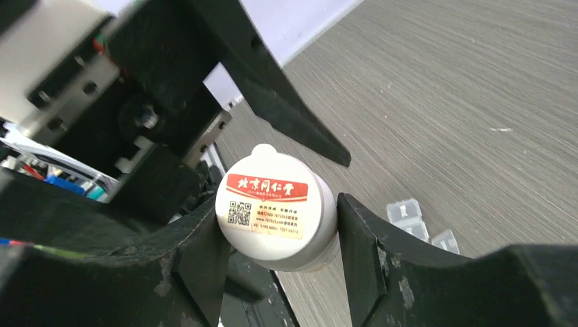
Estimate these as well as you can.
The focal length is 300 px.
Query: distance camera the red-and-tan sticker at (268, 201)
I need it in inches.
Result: Roughly 4 in
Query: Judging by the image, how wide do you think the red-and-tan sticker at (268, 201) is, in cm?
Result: Roughly 2 cm
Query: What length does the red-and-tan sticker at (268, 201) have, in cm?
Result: Roughly 3 cm
